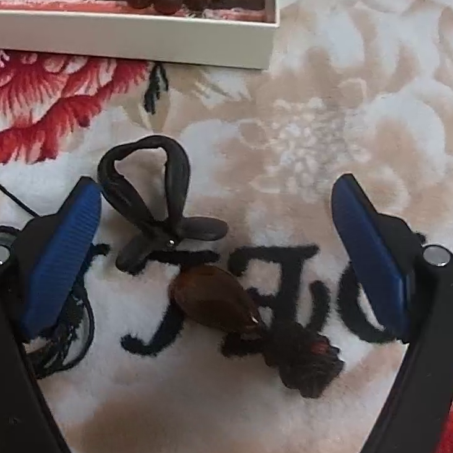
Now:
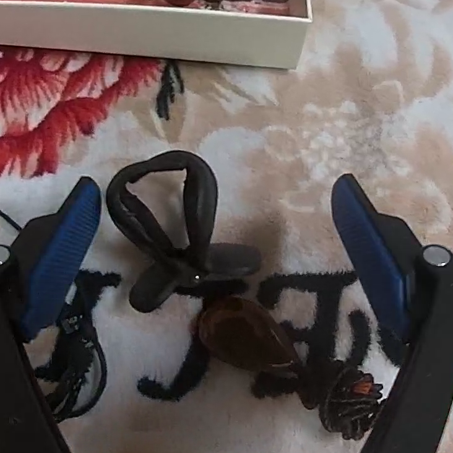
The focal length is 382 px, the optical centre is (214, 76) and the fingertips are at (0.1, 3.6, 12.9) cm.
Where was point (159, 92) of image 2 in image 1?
[147, 90]
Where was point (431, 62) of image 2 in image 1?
[396, 62]
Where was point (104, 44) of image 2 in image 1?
[99, 48]
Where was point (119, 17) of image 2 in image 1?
[112, 24]
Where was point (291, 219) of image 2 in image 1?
[259, 199]
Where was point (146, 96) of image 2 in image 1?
[135, 93]
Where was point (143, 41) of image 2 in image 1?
[133, 46]
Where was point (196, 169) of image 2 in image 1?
[170, 149]
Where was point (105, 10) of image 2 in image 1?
[99, 19]
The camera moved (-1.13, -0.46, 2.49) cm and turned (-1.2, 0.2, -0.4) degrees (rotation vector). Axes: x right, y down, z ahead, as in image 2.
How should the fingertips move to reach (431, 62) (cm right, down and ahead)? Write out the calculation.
Match in image 1: (396, 62)
Lens distortion: too large to triangulate
Depth by eye ≈ 18.8 cm
Right of the camera ≈ 12.1 cm
Down from the camera ≈ -0.7 cm
From the fingertips = (right, down, depth) − fingertips = (12.1, -0.7, 18.8) − (0.1, 3.6, 12.9) = (12.0, -4.3, 5.9) cm
Between the fingers? no
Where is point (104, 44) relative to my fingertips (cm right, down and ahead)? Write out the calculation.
Match in image 1: (99, 48)
Lens distortion: small
Corrected for the turn = (99, 48) rotated by (1.2, -0.2, 0.4) degrees = (98, 39)
Parallax in x = 98 − 104 = -6 px, too small to triangulate
Depth by eye ≈ 18.4 cm
Right of the camera = (x − centre x) × depth ÷ focal length = (104 − 214) × 18.4 ÷ 382 = -5.3 cm
Down from the camera = (y − centre y) × depth ÷ focal length = (44 − 76) × 18.4 ÷ 382 = -1.5 cm
From the fingertips = (right, down, depth) − fingertips = (-5.3, -1.5, 18.4) − (0.1, 3.6, 12.9) = (-5.4, -5.1, 5.5) cm
Between the fingers? no
